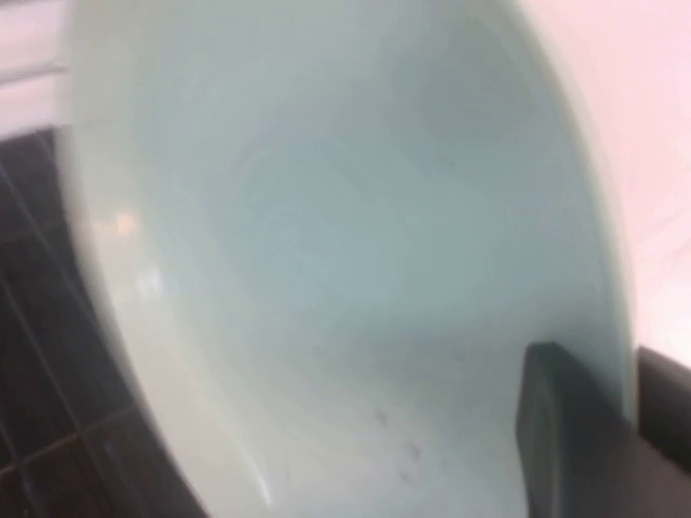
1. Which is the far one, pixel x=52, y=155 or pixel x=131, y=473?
Pixel x=52, y=155
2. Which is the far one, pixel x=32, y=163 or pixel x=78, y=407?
Pixel x=32, y=163
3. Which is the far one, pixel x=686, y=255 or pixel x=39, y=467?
Pixel x=686, y=255
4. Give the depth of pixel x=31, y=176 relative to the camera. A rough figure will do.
42 cm
